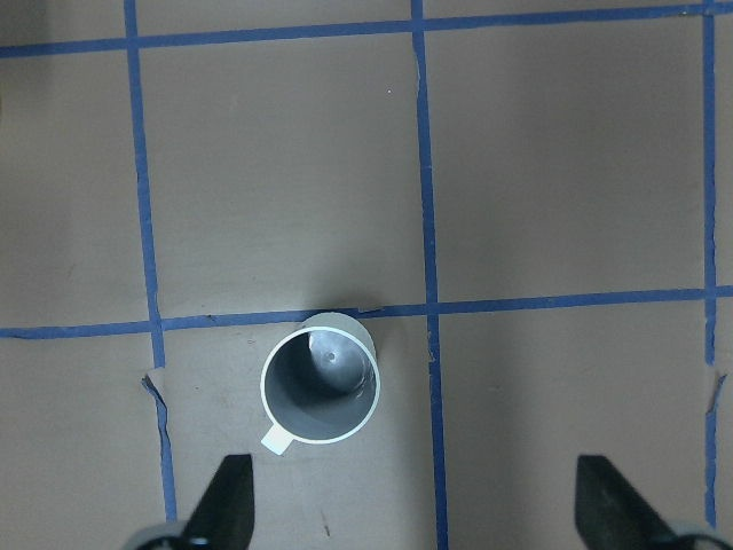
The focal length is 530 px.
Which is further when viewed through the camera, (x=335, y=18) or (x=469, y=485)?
(x=469, y=485)

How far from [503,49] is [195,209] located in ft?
0.954

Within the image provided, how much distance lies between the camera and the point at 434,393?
1.520 feet

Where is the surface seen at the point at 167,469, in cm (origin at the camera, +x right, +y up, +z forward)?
(-17.8, -16.9, 46.8)

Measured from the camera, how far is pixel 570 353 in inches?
18.13

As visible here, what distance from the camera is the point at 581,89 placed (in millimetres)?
444

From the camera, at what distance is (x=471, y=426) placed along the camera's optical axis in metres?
0.465

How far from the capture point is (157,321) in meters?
0.458

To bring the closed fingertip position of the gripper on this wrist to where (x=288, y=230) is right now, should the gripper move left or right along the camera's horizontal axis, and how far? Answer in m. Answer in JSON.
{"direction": "left", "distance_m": 0.082}

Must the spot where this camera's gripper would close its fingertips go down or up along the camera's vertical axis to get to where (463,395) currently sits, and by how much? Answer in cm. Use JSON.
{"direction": "down", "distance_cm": 4.6}

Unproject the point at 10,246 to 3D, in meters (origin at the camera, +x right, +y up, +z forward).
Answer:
(-0.307, 0.026, 0.453)

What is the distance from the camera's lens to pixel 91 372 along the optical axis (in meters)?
0.461

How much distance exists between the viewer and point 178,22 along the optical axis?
440mm

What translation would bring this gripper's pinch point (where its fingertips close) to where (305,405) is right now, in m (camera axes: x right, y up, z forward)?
(-0.064, -0.046, 0.268)

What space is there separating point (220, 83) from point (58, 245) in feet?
0.642

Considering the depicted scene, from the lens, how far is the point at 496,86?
17.47 inches

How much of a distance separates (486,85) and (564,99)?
66 mm

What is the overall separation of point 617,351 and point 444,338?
5.92 inches

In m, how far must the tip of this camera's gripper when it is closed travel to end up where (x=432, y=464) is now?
0.329

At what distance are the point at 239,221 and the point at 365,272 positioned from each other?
11.5cm

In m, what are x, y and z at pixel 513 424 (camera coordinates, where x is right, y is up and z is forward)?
(0.126, -0.129, 0.465)

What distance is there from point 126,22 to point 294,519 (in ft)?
1.475

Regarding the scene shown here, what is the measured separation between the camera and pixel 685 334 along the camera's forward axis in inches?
18.08
